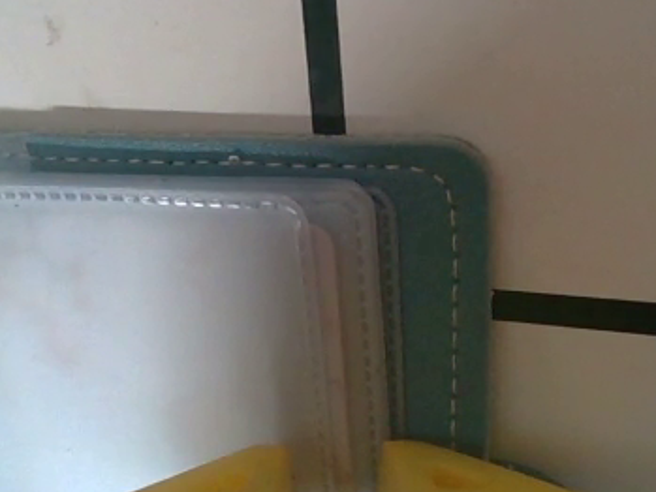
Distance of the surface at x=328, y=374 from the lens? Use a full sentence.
The depth of the surface at x=328, y=374 is 87 mm.
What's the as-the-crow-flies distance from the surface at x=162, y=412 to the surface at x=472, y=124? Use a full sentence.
The surface at x=162, y=412 and the surface at x=472, y=124 are 54 mm apart.
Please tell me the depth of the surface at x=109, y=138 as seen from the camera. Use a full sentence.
The distance between the lens and the surface at x=109, y=138 is 91 mm.
